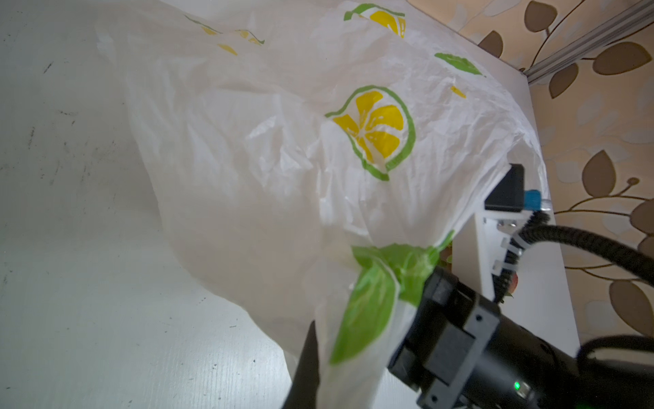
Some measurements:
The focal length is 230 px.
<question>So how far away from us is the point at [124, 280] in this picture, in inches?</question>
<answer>Looks like 8.5 in.</answer>
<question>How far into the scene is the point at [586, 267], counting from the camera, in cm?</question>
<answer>I'd say 57.5 cm.</answer>
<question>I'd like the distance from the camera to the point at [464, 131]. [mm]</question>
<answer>Estimated at 114 mm.</answer>
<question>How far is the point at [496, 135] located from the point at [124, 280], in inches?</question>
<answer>Close to 12.3 in.</answer>
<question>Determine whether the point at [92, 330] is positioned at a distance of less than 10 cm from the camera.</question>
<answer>No</answer>
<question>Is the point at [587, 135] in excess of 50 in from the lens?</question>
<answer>No</answer>
